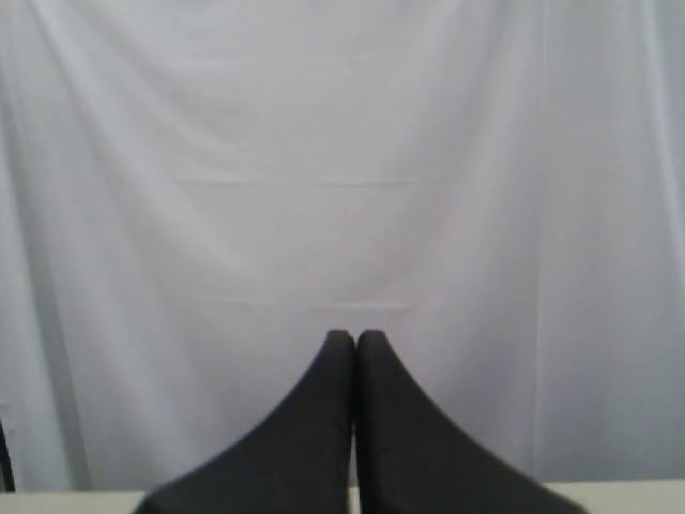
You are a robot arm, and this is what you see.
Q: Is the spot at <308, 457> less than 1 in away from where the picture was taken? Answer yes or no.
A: No.
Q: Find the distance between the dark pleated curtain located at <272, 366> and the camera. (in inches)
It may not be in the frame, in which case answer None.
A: None
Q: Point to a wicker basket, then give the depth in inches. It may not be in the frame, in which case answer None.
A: None
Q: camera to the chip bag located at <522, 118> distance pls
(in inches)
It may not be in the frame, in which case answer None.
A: None
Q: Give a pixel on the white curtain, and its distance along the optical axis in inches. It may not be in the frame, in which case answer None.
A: <343, 161>, 32.6 in
